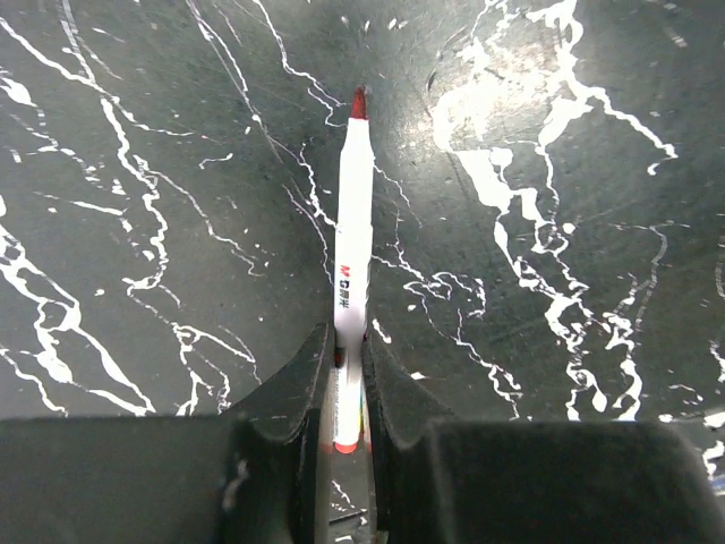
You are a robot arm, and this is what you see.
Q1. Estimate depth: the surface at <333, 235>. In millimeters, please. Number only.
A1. 178

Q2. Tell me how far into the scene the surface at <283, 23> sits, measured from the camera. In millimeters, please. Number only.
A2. 138

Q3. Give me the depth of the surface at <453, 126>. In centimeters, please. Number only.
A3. 15.5

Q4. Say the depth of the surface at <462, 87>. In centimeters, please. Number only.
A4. 14.8

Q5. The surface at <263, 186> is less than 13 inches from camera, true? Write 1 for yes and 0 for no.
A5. 1

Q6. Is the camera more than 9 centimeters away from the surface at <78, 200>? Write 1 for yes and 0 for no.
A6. 1

